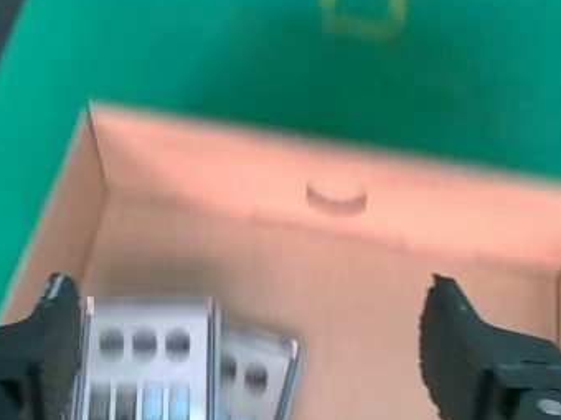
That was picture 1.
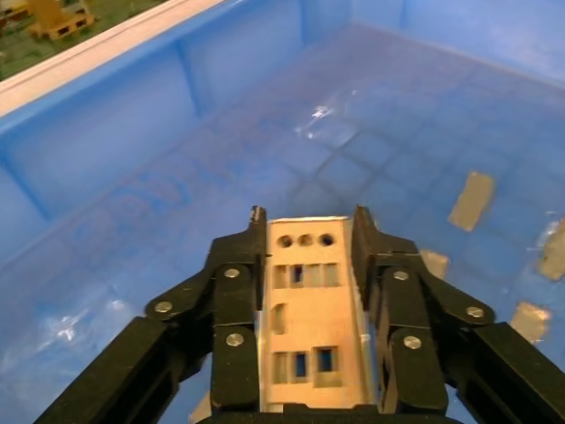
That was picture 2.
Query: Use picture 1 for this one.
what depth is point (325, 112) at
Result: around 36.0 centimetres
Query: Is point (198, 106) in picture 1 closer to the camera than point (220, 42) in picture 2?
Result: no
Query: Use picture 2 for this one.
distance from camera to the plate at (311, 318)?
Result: around 14.2 centimetres
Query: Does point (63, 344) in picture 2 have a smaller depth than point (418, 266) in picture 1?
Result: yes
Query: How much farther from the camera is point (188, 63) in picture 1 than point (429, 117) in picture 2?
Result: 8.4 centimetres
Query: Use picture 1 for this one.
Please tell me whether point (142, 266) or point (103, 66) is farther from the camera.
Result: point (103, 66)
